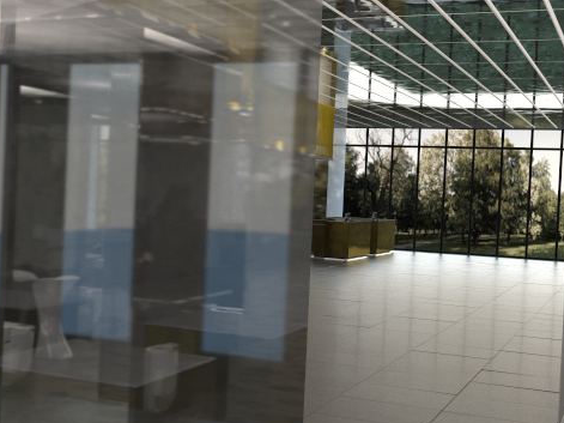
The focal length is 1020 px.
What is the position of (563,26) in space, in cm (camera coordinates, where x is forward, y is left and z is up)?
(2145, -518, 353)

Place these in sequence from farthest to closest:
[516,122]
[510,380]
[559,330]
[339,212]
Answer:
[339,212] > [516,122] > [559,330] > [510,380]

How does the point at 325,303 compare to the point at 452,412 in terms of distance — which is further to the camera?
the point at 325,303

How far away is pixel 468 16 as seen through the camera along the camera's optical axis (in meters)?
20.3

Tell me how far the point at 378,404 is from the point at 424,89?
21811mm

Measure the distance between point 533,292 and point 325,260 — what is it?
10.7m

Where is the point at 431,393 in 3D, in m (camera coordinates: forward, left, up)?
(14.00, -1.82, -2.33)

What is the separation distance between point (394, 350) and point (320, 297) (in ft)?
26.7

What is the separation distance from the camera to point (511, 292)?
3090 cm

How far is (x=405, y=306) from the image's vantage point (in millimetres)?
25105

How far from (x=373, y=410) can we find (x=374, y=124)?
38.1 metres

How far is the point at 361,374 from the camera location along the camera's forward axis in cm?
1502

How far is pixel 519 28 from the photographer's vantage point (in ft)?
70.9

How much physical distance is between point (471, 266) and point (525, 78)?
13.3m

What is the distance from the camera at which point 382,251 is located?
157 ft

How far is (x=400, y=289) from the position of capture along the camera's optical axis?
97.5 feet

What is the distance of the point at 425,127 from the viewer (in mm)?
51473

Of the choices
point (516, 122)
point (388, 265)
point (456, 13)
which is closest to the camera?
point (456, 13)

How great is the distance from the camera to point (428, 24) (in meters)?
21.2

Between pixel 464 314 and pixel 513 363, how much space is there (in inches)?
273

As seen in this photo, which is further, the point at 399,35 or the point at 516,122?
the point at 516,122

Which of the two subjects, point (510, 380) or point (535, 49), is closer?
point (510, 380)

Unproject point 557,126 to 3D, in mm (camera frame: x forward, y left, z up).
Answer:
(48345, -11423, 3676)
